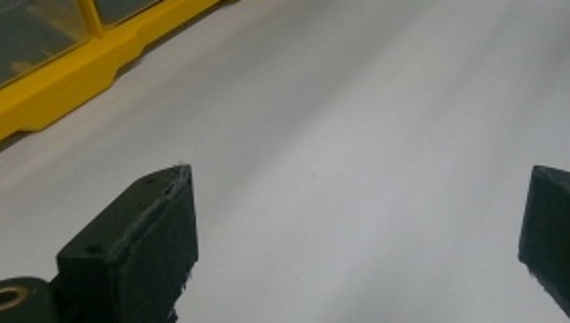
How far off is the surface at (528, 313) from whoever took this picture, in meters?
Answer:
I'd estimate 0.181 meters.
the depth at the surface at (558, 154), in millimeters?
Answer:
The camera is 241 millimeters from the surface at (558, 154).
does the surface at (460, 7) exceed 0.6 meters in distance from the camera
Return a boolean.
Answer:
false
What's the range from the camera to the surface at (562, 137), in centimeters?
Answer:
About 24.9 centimeters from the camera.
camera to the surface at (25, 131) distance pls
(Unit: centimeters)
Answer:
Roughly 25.6 centimeters from the viewpoint.
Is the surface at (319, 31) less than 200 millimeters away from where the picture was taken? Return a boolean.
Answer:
false
